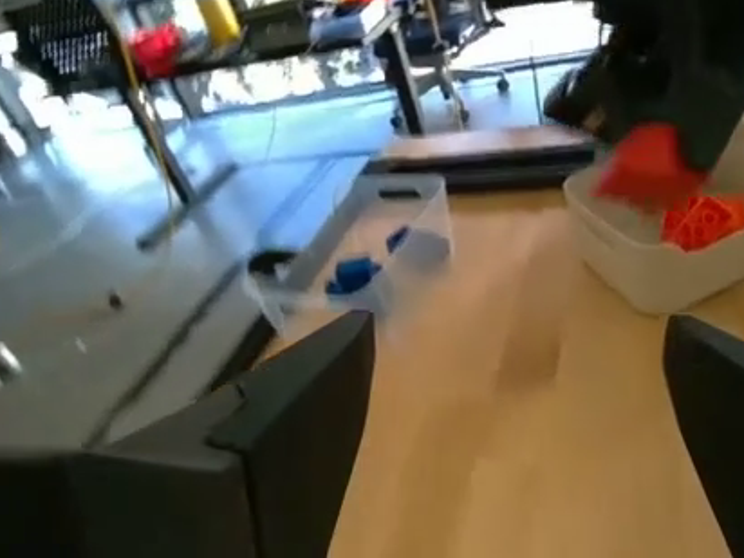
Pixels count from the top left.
In this image, is the white bin at 663,277 less than 76 centimeters from the tips of the fingers? True or false?
True
